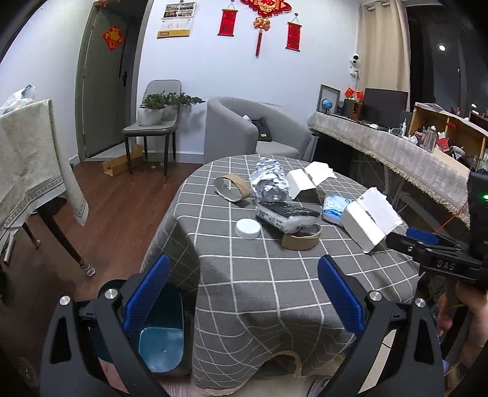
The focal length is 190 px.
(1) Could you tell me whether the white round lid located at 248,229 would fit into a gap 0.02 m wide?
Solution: no
